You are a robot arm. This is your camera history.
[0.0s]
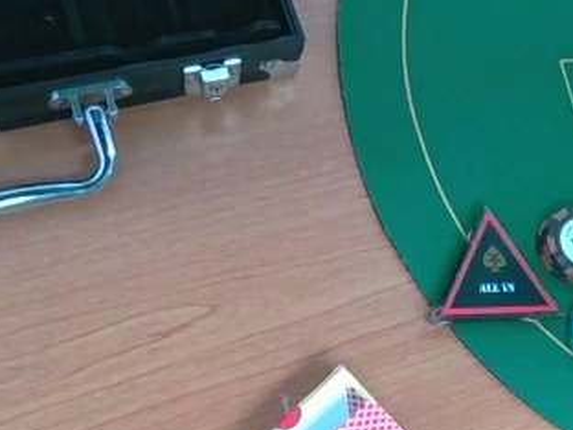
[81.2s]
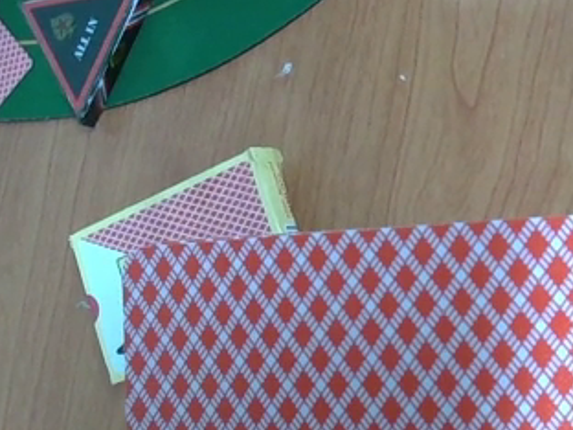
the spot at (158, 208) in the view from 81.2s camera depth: 12in
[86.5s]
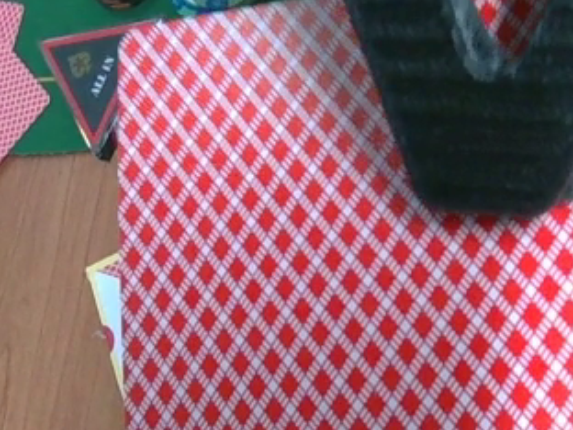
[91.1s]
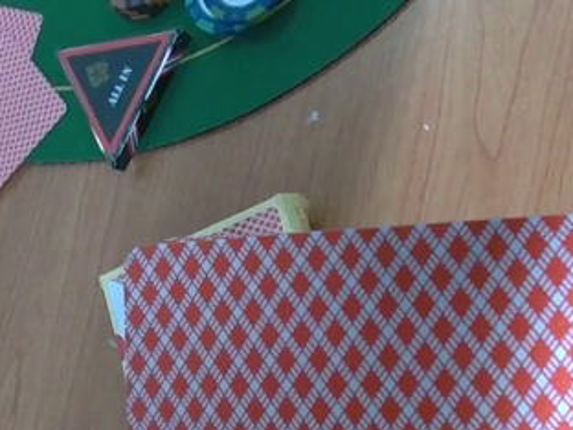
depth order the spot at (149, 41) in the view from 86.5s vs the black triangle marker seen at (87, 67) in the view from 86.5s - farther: the black triangle marker seen at (87, 67) in the view from 86.5s
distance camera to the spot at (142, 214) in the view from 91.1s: 13in
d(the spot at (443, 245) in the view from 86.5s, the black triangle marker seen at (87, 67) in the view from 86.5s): 11in
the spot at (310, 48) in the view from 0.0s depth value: 15in
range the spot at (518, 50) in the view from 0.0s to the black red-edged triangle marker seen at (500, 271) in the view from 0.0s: 5in
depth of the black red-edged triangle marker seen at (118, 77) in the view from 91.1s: 13in
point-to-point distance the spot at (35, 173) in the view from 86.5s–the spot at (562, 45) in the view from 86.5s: 13in
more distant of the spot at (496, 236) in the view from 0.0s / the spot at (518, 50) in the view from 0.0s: the spot at (518, 50) in the view from 0.0s
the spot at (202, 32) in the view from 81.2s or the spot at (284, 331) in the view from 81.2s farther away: the spot at (202, 32) in the view from 81.2s
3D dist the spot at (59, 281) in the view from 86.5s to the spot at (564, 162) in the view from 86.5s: 12in
